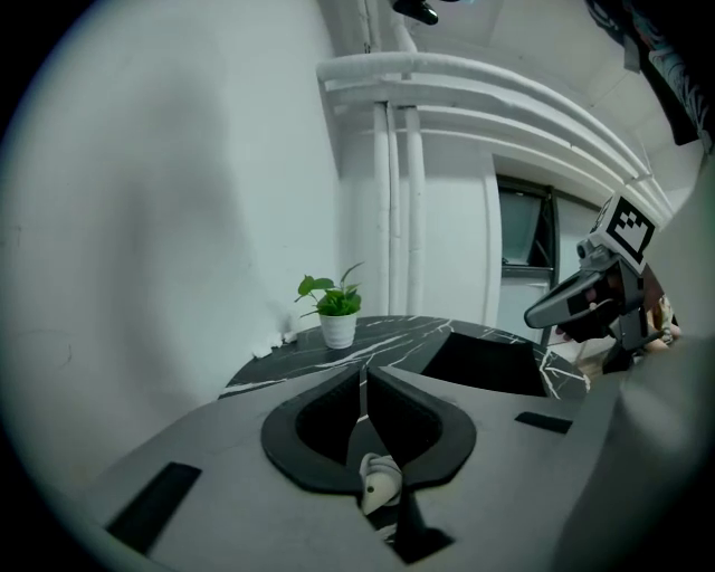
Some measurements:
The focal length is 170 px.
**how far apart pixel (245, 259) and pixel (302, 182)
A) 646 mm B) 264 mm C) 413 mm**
C) 413 mm

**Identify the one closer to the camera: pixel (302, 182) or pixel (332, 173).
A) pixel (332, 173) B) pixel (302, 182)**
B) pixel (302, 182)

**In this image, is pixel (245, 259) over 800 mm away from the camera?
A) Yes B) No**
B) No

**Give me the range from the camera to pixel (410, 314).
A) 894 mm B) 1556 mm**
A) 894 mm

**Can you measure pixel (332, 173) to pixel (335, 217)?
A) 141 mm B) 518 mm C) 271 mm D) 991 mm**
C) 271 mm

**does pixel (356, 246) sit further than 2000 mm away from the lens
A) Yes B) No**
B) No

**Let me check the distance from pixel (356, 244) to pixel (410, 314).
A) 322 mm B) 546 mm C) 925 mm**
B) 546 mm

